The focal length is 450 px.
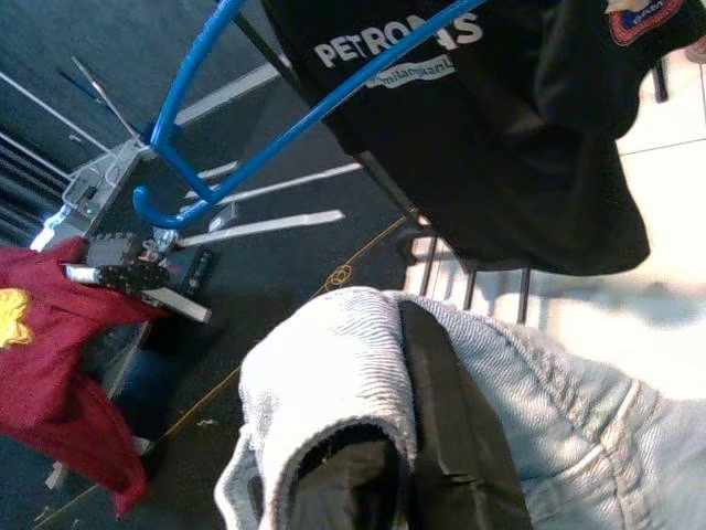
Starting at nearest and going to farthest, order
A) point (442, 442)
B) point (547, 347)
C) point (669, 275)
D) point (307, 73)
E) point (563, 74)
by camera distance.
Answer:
point (442, 442) < point (547, 347) < point (563, 74) < point (307, 73) < point (669, 275)

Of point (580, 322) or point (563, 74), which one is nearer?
point (563, 74)

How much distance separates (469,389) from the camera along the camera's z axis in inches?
2.97

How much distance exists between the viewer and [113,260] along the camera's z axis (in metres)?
1.226

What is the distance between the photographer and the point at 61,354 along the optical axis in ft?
3.548

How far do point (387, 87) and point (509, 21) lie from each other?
0.665 feet

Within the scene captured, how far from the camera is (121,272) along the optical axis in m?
1.113

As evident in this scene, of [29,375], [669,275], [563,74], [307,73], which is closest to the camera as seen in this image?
[563,74]

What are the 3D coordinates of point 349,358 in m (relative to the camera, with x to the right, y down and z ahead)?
(-0.001, 0.015, 0.074)

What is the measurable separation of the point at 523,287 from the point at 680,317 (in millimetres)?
271

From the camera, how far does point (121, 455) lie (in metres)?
1.171

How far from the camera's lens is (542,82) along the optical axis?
0.474m

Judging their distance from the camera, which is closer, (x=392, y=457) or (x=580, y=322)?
(x=392, y=457)

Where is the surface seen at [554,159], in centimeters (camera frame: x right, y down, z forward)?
(26.5, -14.2, 60.1)

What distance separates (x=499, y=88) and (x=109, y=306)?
1.048 m

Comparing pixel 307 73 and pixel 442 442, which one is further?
pixel 307 73

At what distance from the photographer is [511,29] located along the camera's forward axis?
1.562 feet

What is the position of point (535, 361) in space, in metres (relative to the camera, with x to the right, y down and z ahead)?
(0.045, 0.024, 0.112)

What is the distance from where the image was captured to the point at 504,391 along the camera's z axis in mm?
107

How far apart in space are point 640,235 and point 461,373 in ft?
2.553

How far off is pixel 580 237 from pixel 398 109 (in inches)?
14.47

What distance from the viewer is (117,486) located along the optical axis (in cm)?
122.8
